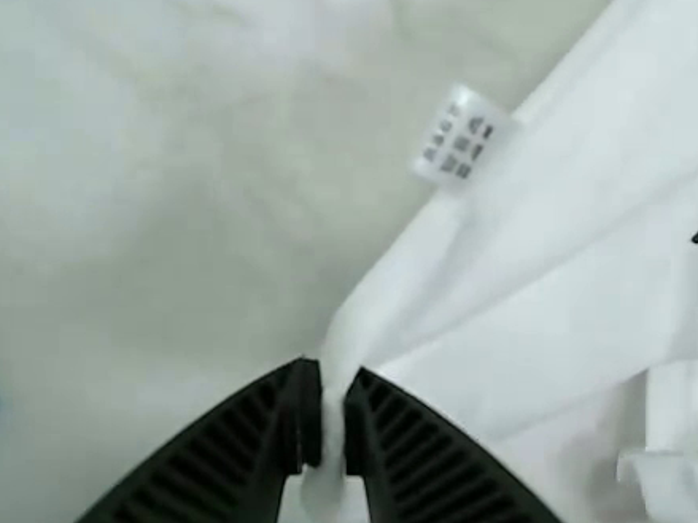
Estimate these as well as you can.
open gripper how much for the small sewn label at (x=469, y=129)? Somewhere near 1.4cm.
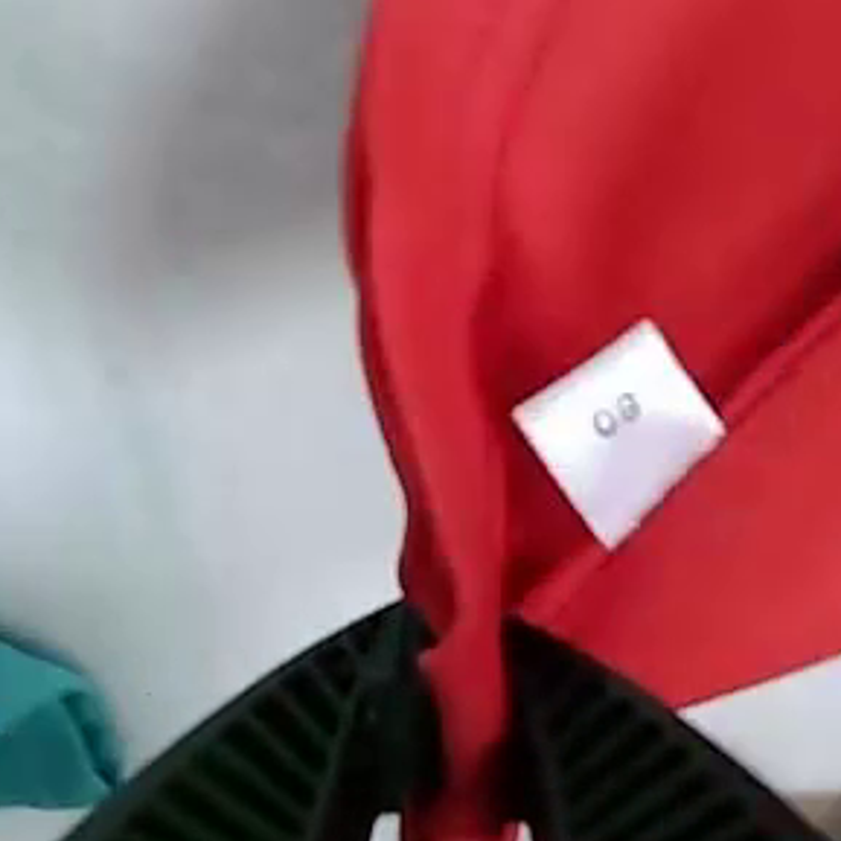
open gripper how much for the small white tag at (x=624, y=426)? Somewhere near 2.2cm.
